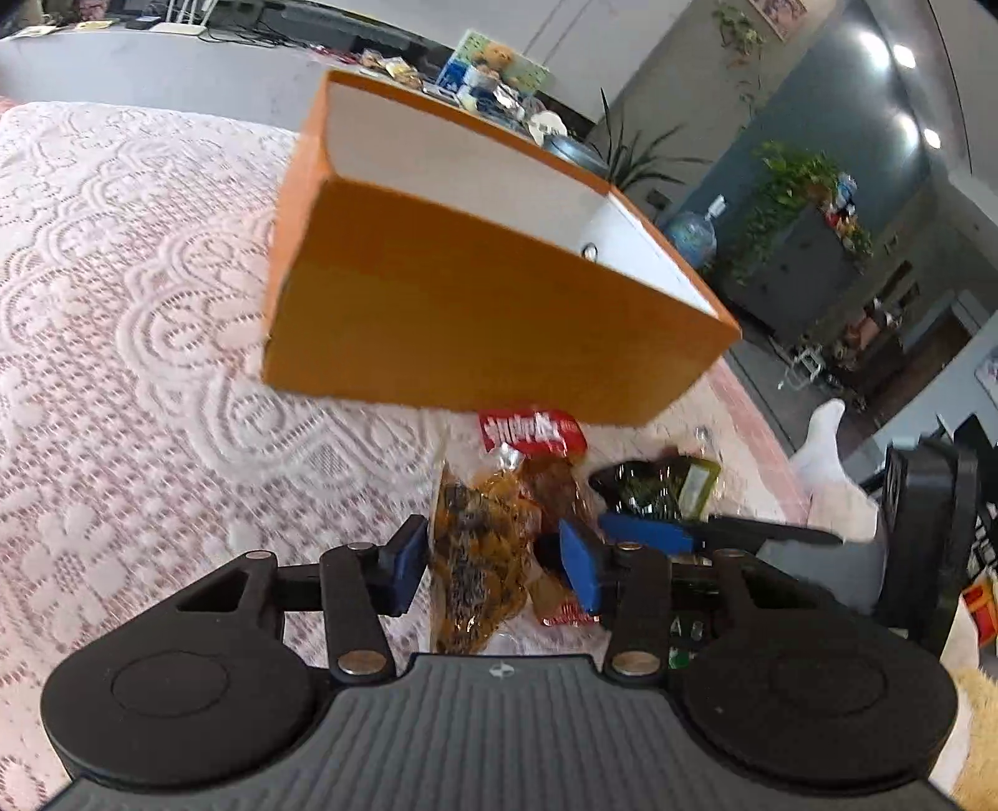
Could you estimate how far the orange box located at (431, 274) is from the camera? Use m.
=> 0.179 metres
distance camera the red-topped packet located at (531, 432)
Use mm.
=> 265 millimetres
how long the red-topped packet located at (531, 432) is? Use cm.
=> 6.2 centimetres
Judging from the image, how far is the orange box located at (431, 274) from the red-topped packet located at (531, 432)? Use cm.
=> 11.7 centimetres
